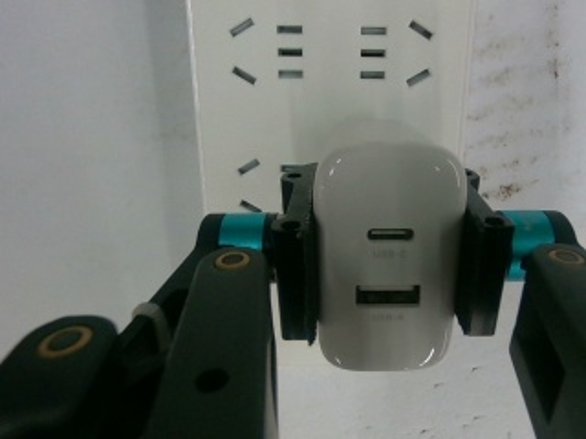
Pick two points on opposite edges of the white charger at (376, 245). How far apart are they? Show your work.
Real size ≈ 2.4 cm
Opposite edges: (319, 240), (456, 254)
Size in pixels = √((456 − 319)² + (254 − 240)²) = 138 px
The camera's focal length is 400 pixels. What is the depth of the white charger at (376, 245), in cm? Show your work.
Distance from the camera = focal length × real size ÷ size in pixels = 400 × 2.4 ÷ 138 = 7.0 cm
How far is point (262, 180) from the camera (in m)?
0.13
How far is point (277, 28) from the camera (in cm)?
11.9
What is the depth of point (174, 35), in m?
0.15
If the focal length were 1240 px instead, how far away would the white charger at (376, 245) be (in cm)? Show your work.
Distance from the camera = focal length × real size ÷ size in pixels = 1240 × 2.4 ÷ 138 = 21.6 cm
